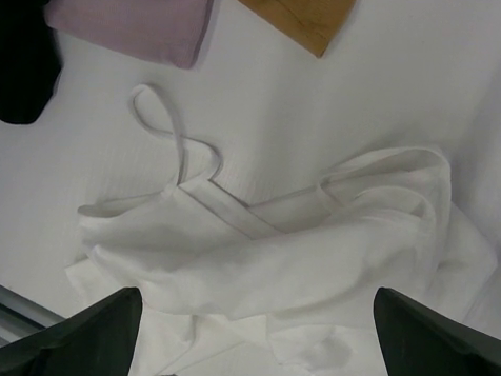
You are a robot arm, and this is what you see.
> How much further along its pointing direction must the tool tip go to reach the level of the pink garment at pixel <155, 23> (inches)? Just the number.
8.6
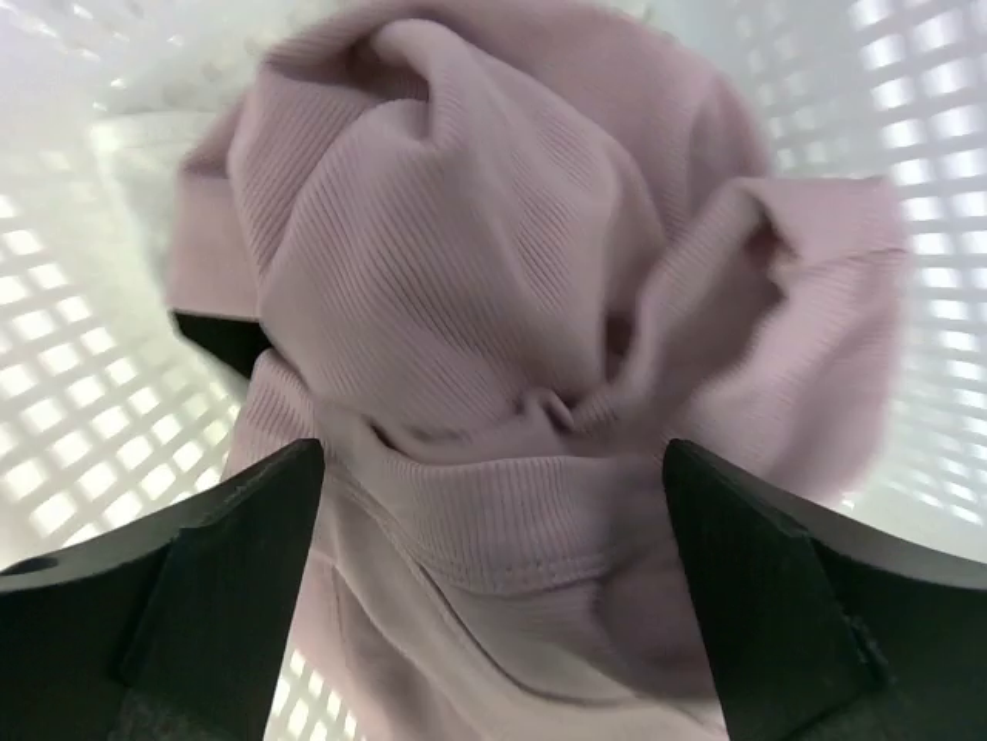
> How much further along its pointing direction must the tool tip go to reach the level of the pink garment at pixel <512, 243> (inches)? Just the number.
0.4
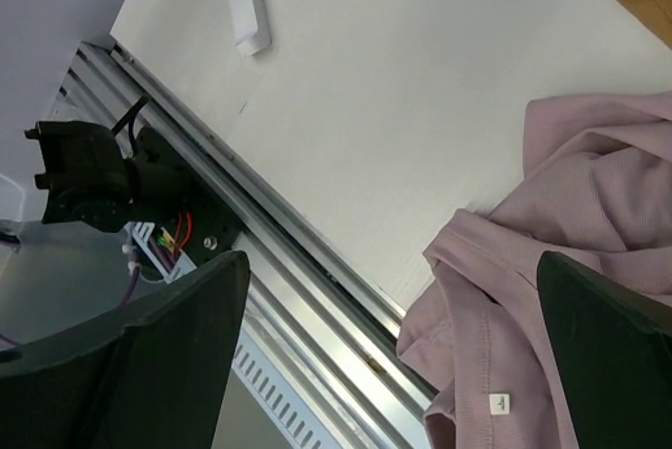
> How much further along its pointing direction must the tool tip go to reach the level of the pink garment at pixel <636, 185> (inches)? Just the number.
4.9
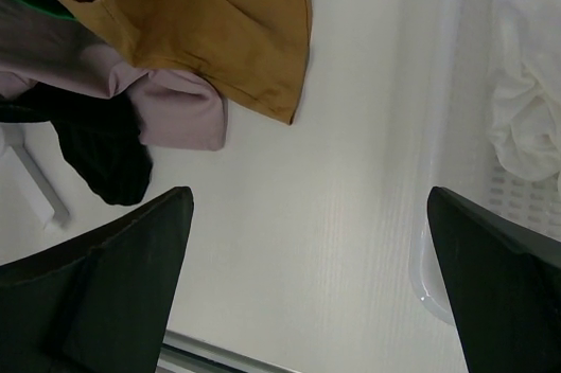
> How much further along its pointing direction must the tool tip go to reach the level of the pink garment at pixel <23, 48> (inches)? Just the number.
9.8
